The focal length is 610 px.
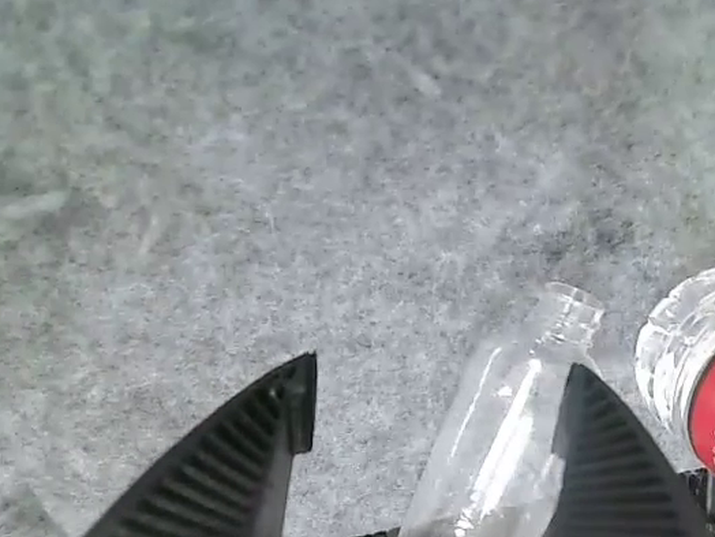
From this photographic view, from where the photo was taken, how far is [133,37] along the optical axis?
0.16 metres

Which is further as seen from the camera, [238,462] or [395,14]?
[395,14]

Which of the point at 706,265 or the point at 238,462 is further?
the point at 706,265

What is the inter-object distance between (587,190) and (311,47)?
95 mm

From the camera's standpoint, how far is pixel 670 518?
0.08m

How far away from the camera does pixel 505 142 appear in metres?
0.18

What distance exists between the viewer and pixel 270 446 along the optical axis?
0.350 ft

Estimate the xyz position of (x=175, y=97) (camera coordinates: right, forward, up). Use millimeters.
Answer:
(-49, 169, 46)

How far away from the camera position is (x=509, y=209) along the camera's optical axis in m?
0.19

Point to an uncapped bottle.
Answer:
(497, 476)

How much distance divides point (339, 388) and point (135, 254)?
77mm

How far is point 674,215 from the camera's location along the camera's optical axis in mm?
199

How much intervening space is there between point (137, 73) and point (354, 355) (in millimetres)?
104

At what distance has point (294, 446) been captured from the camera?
0.12 m

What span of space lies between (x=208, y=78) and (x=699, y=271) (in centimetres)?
17.0

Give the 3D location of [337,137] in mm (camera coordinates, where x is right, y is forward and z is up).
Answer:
(-6, 178, 38)

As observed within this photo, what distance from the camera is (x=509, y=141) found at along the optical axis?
184 millimetres
